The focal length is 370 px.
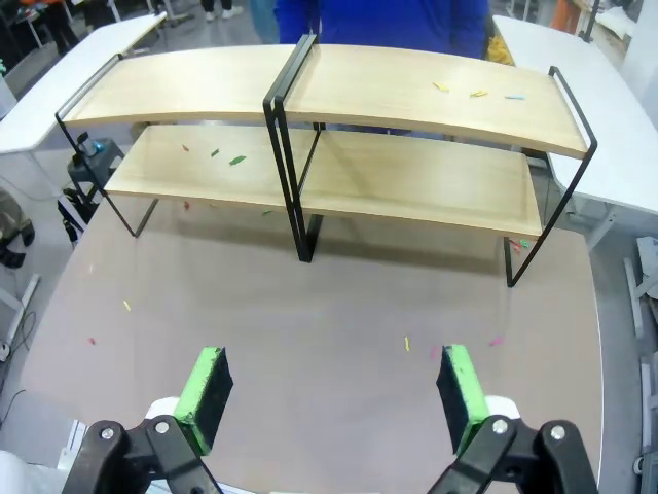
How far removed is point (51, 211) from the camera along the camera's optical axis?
204.8cm

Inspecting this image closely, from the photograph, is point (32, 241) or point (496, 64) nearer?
point (496, 64)

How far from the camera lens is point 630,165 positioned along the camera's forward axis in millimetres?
817

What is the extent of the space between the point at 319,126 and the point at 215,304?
0.39 meters

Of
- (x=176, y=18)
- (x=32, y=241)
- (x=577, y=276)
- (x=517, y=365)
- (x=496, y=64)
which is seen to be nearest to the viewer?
(x=496, y=64)

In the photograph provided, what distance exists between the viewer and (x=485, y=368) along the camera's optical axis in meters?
0.58

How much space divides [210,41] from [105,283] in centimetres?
314.2

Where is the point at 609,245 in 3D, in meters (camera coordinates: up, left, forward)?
(0.047, -1.406, 1.490)

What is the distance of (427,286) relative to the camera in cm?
66.8

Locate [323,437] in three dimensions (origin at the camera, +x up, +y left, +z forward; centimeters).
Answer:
(-28.9, 0.9, 53.8)

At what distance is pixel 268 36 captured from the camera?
2.55 m

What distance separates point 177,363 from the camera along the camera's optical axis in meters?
0.62

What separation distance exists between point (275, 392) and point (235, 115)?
0.43m

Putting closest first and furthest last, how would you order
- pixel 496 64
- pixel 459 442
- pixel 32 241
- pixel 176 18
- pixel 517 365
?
pixel 459 442 → pixel 496 64 → pixel 517 365 → pixel 32 241 → pixel 176 18

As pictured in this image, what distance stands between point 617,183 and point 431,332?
27.89 inches

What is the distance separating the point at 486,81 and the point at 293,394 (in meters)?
0.56

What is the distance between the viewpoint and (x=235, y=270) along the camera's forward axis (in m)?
0.71

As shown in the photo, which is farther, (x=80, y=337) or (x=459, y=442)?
(x=80, y=337)

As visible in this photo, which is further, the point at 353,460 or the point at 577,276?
the point at 577,276

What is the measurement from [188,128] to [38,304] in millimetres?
1770

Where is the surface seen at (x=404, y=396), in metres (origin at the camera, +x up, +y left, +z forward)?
(-0.231, -0.123, 0.566)

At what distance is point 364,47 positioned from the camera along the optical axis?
1.666 ft

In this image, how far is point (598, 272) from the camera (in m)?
1.42
